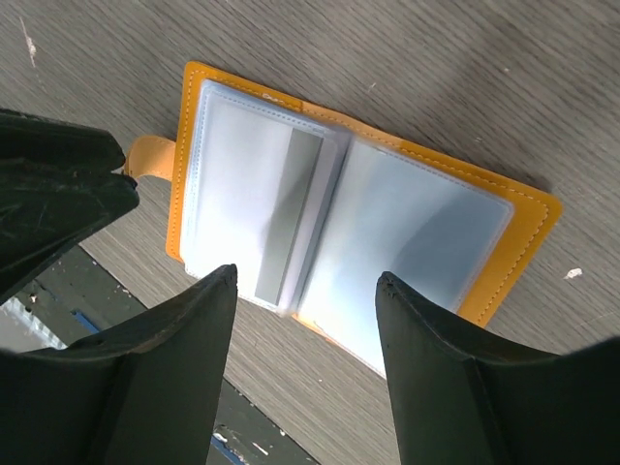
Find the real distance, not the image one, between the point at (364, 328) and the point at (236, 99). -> Estimated: 112 mm.
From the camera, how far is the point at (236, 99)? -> It's 154 mm away.
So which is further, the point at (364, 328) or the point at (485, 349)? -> The point at (364, 328), I'd say.
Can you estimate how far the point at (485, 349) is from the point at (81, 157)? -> roughly 149 mm
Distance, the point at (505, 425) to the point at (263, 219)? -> My estimate is 129 mm.
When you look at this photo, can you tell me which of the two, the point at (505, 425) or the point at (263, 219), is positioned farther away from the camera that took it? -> My answer is the point at (263, 219).
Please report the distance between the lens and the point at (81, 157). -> Estimated at 143 mm.
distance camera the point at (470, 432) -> Maybe 66 mm.
